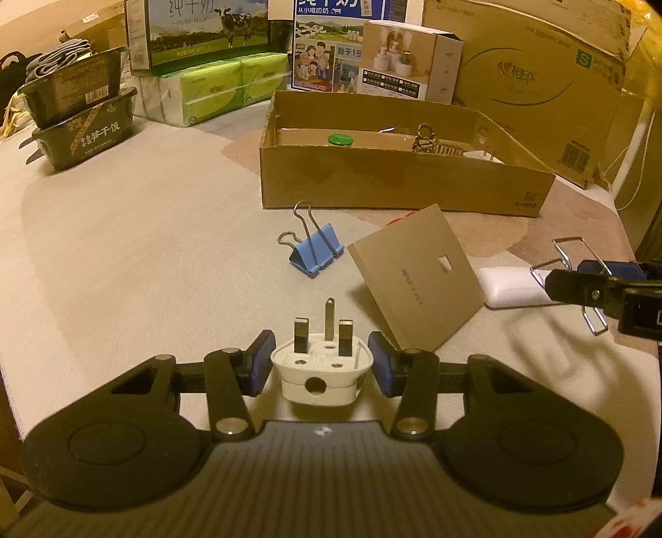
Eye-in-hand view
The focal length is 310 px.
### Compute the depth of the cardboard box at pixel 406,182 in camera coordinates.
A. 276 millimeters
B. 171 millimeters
A.

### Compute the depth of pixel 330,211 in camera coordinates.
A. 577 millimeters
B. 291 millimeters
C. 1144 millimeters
B.

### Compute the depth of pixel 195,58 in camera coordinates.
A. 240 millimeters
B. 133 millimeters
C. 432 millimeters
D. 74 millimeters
C.

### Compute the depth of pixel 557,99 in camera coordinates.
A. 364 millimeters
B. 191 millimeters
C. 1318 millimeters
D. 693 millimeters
A.

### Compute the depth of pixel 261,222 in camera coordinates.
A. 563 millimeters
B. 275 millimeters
B.

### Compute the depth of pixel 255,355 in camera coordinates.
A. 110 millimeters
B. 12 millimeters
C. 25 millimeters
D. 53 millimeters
A.

